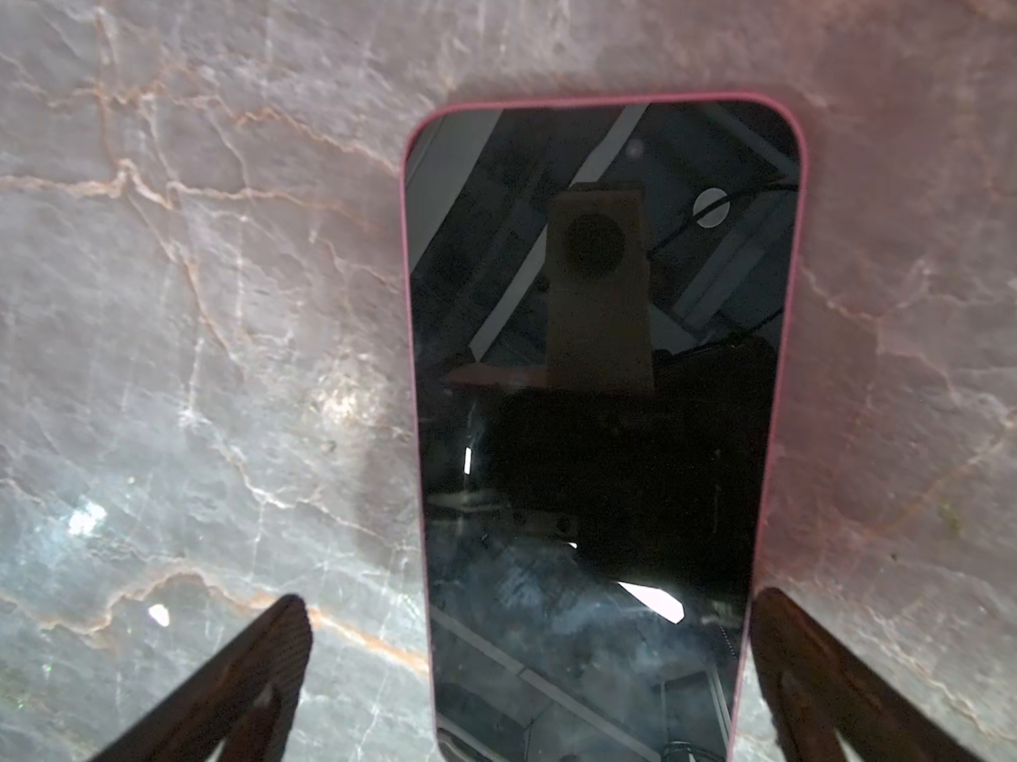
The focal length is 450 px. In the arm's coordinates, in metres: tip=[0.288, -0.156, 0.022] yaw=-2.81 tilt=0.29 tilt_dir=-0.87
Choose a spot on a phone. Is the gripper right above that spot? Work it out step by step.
Phone: at (661, 350)
Going straight down, the gripper lands at: (534, 588)
Error right in the image ≈ 0.025 m
Error up in the image ≈ 0.052 m
Image right, in the arm's axes = (cos(yaw), sin(yaw)) = (cos(-2.81), sin(-2.81)) = (-0.946, -0.326)
Image up, in the arm's axes = (-sin(yaw), cos(yaw)) = (0.326, -0.946)
Move = error right * image right + error up * image up = 0.025 * (-0.946, -0.326) + 0.052 * (0.326, -0.946) = (-0.007, -0.057) m
Goal = tip + move = (0.288, -0.156) + (-0.007, -0.057) = (0.281, -0.213) m
Distance to move = sqrt((-0.007)^2 + (-0.057)^2) = 0.057 m
Lined up (within 0.02 m)? 0.057 >= 0.02, so no
